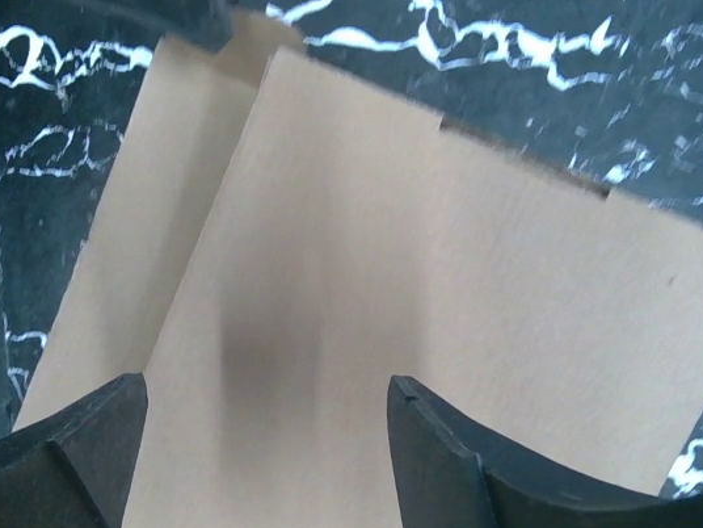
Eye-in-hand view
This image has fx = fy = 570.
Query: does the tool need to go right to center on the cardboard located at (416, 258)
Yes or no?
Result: Yes
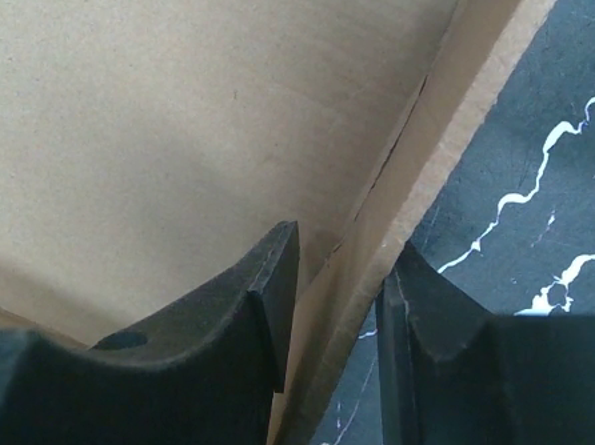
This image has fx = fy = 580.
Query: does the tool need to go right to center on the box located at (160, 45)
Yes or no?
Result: No
